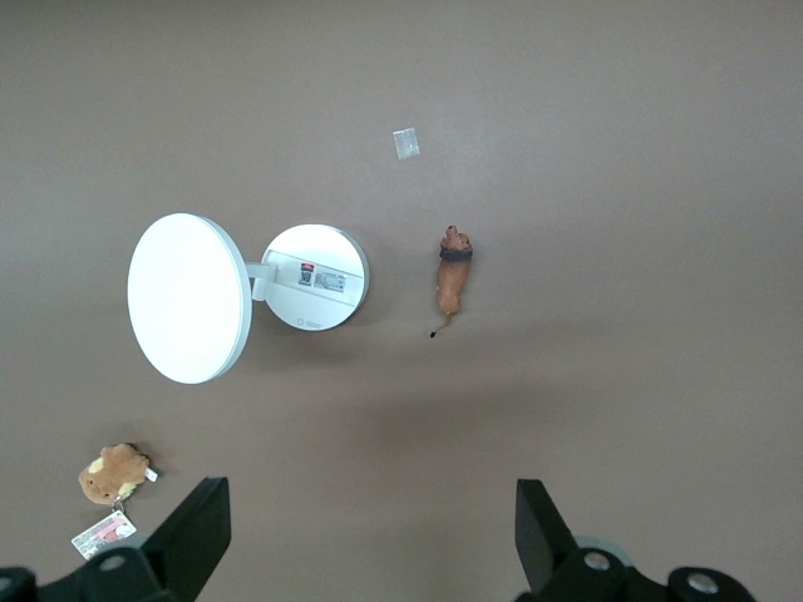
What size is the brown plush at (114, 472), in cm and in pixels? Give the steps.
Actual span ≈ 7.7 cm
Endpoints: (91, 500), (135, 450)
Apparent span = √((135 - 91)² + (500 - 450)²) = 67 px
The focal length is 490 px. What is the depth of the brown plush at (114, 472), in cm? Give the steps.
Distance from the camera = focal length × actual span / apparent span = 490 × 7.7 / 67 = 56.3 cm
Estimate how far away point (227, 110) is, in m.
0.54
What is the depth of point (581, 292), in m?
0.55
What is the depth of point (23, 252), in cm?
58.4
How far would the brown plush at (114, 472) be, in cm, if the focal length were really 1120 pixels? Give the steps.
Distance from the camera = focal length × actual span / apparent span = 1120 × 7.7 / 67 = 128.7 cm
